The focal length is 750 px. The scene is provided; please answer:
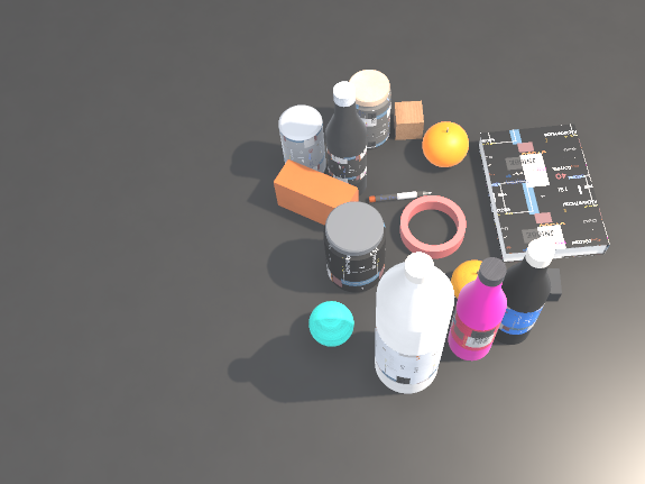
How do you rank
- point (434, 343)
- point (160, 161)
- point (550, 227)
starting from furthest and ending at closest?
point (160, 161) > point (550, 227) > point (434, 343)

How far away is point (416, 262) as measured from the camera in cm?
79.7

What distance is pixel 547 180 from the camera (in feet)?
3.813

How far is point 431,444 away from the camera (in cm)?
101.5

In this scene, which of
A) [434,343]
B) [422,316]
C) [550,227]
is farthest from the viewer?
[550,227]

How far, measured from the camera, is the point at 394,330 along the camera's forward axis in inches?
33.96

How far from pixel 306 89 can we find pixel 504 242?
440 millimetres

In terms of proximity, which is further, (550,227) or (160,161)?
(160,161)

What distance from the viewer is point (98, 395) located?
1070 mm

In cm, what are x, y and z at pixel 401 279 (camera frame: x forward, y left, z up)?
(82.2, -8.5, -4.0)

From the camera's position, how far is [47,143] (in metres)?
1.288

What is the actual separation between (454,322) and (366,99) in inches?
14.34

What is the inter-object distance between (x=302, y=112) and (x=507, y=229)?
0.351 meters

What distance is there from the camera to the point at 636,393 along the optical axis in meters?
1.034

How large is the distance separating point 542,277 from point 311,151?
40.3 cm

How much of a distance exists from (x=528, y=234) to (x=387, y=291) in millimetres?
365

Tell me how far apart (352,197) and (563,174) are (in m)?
0.326

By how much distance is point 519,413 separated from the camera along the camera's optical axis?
40.50 inches

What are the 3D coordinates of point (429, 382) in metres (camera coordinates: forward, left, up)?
(1.038, -0.145, -0.191)

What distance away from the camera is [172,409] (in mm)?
1055

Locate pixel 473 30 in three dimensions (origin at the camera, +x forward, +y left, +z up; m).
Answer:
(1.352, -0.269, 0.375)

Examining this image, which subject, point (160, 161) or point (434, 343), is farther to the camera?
point (160, 161)
